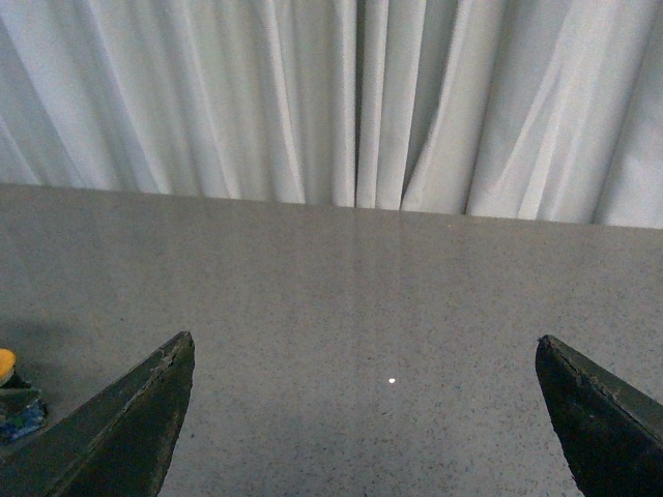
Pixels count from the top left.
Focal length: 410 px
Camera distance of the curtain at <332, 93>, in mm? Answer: The curtain at <332, 93> is at a depth of 596 millimetres.
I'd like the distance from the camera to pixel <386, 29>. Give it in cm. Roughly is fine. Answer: Pixel <386, 29> appears at a camera distance of 52 centimetres.
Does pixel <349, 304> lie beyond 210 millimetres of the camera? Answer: Yes
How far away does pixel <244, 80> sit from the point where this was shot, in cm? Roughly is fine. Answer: In this image, the depth of pixel <244, 80> is roughly 64 centimetres.
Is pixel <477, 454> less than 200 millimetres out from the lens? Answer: No
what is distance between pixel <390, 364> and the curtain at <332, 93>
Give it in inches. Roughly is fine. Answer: The estimated distance from the curtain at <332, 93> to pixel <390, 364> is 16 inches.
